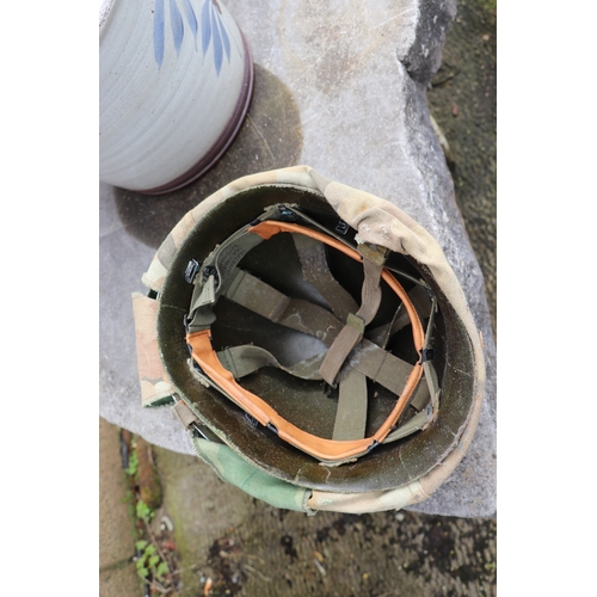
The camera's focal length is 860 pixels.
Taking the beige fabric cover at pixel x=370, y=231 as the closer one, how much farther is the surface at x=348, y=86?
19.6 centimetres
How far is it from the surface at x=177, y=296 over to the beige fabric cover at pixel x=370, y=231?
17.8 centimetres
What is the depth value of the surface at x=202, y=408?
68.6 centimetres
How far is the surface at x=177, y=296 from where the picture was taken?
69.2 centimetres
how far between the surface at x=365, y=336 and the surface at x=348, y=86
23.2 centimetres
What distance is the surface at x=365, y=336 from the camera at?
79.0 centimetres
